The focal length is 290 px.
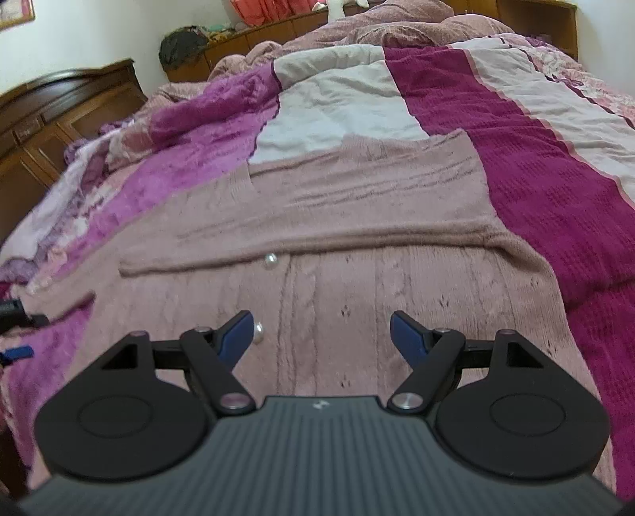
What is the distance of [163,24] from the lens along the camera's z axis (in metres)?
1.95

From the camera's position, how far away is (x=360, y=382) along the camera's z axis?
6.66 inches

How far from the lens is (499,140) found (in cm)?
31.5

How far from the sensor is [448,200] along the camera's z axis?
0.26 metres

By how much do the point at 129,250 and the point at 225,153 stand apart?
287 millimetres

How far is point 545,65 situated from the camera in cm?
48.8

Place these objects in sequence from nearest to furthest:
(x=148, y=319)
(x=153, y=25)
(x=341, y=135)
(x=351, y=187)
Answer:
(x=148, y=319) < (x=351, y=187) < (x=341, y=135) < (x=153, y=25)

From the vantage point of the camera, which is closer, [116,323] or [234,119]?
[116,323]

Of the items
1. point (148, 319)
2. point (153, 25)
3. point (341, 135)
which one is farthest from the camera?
point (153, 25)

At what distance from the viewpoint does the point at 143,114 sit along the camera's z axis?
0.91m

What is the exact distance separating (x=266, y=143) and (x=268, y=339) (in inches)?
15.09

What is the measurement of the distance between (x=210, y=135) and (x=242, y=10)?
2.21 metres

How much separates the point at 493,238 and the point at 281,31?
7.974 feet

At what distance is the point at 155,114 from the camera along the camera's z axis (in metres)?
0.69

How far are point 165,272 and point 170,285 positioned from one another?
0.03 metres

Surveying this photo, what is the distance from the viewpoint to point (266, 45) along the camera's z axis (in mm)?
1030

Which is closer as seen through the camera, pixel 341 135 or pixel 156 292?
pixel 156 292

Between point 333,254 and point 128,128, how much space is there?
0.86 meters

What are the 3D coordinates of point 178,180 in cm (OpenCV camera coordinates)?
(-27.8, -12.1, 51.4)

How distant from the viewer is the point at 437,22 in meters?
0.82

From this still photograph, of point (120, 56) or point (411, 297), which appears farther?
point (120, 56)

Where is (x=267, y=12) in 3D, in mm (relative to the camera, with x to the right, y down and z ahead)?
(-480, -2016, 1970)

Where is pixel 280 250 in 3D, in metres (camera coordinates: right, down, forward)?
(-0.036, 0.007, 0.258)
